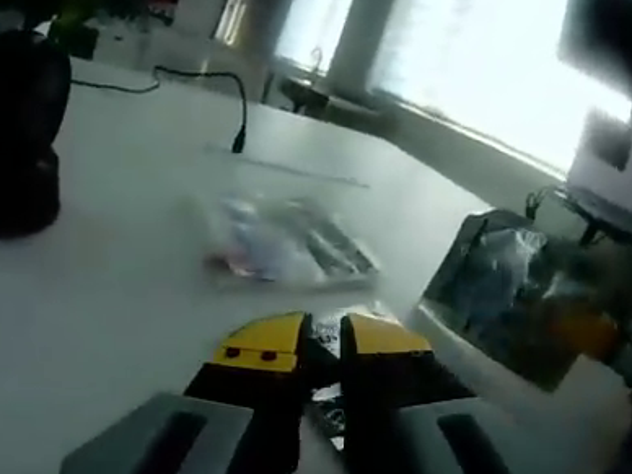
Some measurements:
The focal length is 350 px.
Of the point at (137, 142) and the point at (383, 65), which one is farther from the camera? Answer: the point at (383, 65)
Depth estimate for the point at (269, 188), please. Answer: 0.480 m
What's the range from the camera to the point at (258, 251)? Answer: 0.319 m
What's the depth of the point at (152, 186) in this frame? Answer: 0.381 m
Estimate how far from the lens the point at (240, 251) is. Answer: 0.312 m
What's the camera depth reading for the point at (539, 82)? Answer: 1.132 m
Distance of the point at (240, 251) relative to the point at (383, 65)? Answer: 2.166 m
